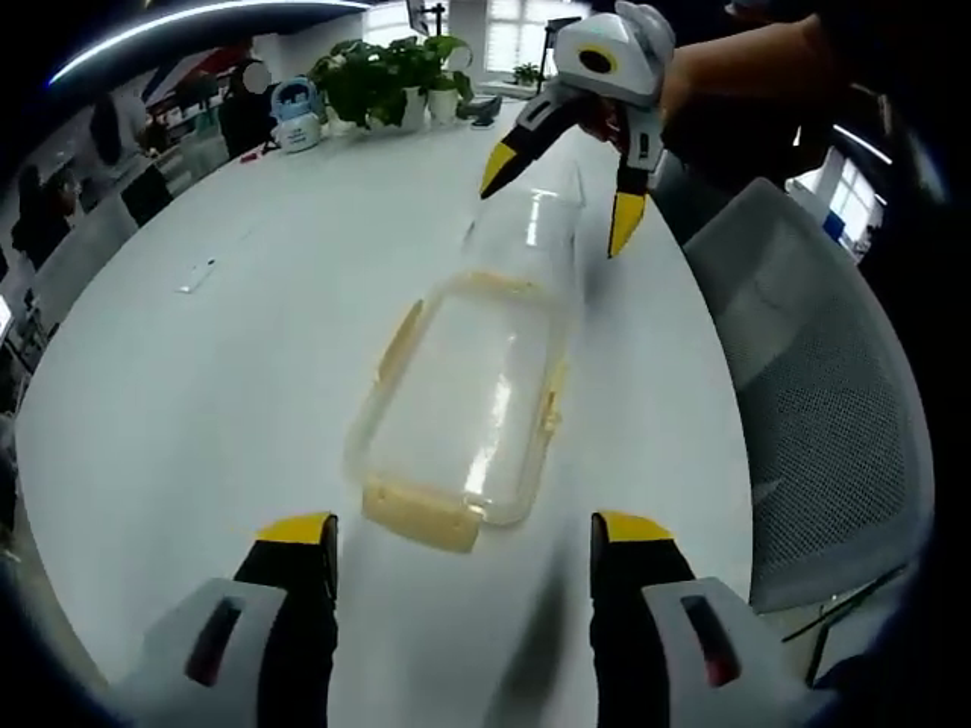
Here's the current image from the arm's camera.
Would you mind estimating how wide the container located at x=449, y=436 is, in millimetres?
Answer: I'd put it at 121 millimetres.
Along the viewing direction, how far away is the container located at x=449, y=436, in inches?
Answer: That's 7.2 inches.
